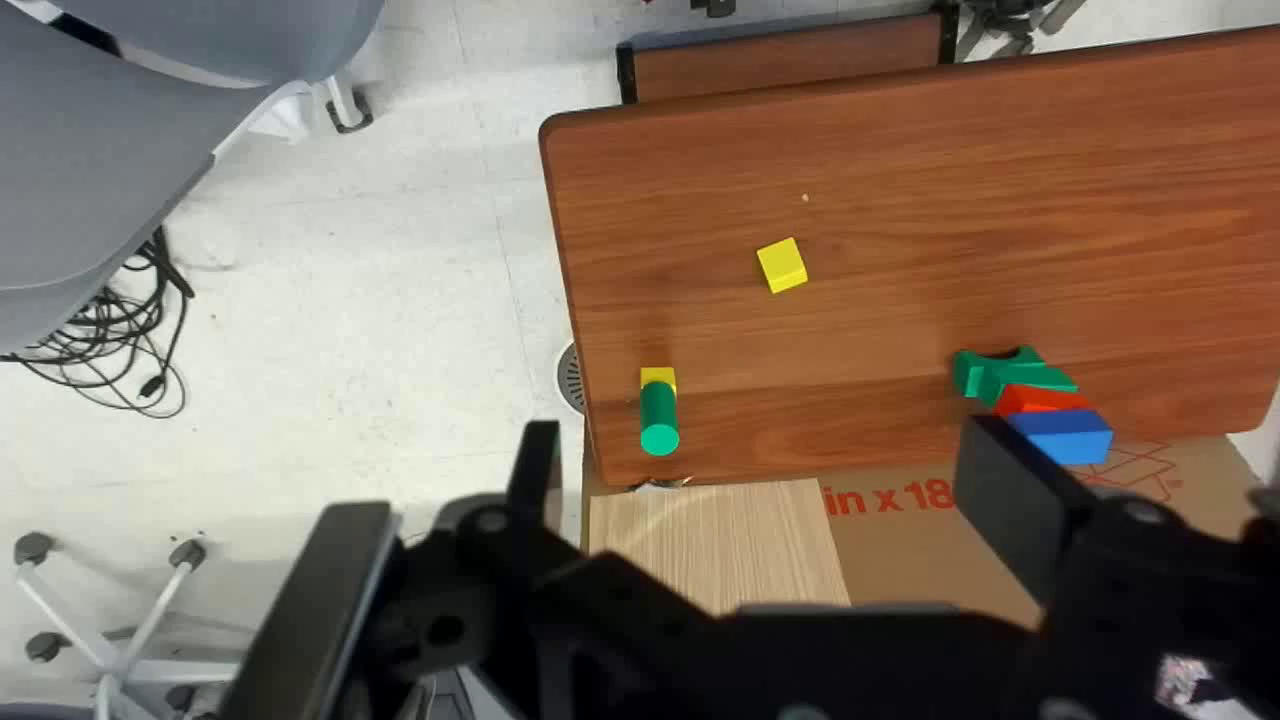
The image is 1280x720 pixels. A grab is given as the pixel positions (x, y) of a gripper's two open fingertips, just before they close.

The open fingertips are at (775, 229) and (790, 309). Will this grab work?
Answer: Yes

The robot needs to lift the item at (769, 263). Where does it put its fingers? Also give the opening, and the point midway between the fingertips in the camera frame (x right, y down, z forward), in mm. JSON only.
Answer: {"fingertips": [[753, 280], [815, 257]], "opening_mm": 51, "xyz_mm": [112, -74, 580]}

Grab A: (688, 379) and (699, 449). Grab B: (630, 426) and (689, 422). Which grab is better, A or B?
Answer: B

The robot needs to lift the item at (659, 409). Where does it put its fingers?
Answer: [[615, 428], [704, 407]]

